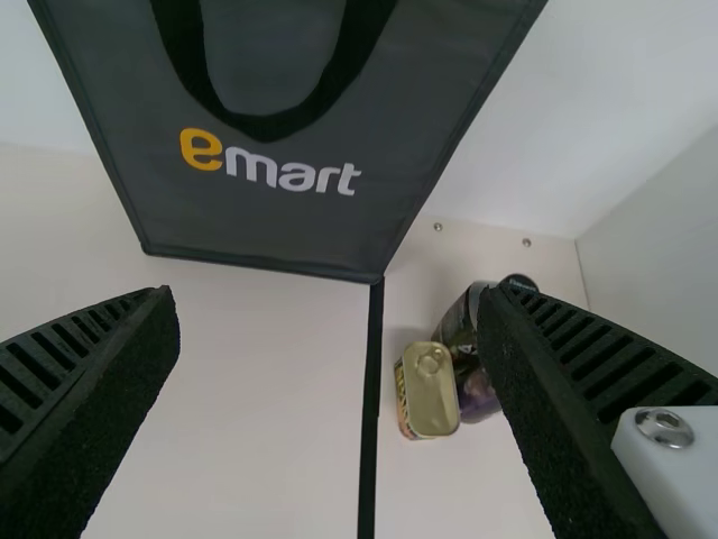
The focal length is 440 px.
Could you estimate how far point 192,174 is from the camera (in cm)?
39.0

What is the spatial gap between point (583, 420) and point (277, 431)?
0.440 metres

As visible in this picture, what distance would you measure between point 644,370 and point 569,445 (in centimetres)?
2.1

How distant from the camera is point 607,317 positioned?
592mm

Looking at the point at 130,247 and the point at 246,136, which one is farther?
the point at 130,247

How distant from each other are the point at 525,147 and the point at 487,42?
0.285 m

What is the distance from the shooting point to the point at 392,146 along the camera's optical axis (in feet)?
1.139

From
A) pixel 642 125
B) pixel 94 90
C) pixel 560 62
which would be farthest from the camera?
pixel 642 125

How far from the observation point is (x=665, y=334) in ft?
1.635

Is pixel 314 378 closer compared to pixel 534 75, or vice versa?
pixel 534 75

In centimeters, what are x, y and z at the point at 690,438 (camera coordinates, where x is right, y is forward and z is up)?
(4.4, 5.8, -2.3)

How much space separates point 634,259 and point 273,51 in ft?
1.684

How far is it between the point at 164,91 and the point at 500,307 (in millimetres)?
302

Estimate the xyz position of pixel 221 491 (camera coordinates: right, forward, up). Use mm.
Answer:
(-135, 427, -217)

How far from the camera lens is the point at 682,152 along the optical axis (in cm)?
51.0

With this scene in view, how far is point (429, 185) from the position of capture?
394mm

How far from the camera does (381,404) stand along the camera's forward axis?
1.646 ft

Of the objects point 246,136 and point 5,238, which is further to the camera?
point 5,238

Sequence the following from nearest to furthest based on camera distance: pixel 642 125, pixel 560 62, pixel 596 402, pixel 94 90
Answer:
pixel 596 402, pixel 94 90, pixel 560 62, pixel 642 125

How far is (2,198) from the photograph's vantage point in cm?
52.6

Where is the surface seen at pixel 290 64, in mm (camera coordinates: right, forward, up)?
(-44, 280, 130)

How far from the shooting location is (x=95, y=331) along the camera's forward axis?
91 millimetres

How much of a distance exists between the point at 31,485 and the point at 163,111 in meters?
0.322
